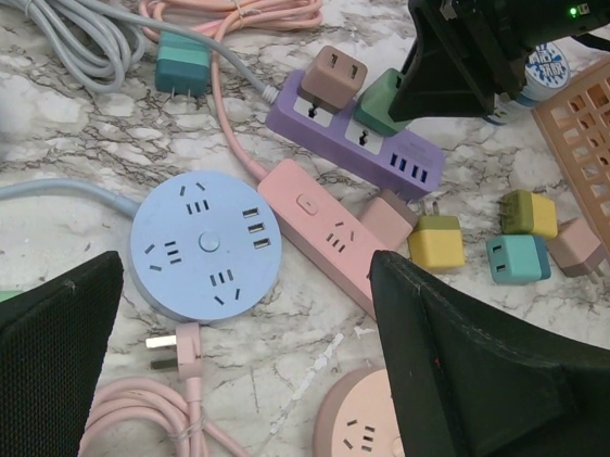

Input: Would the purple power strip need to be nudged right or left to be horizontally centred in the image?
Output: Left.
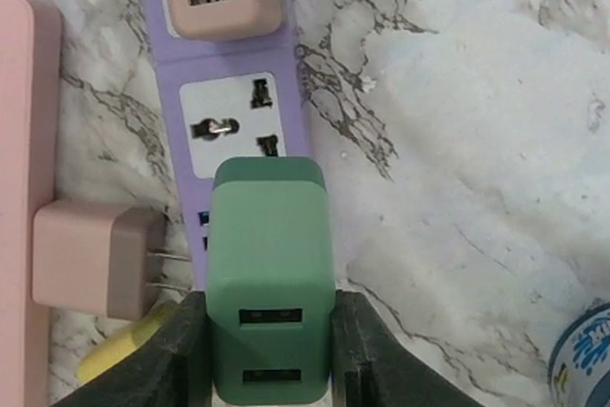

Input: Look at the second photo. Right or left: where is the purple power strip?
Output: Left.
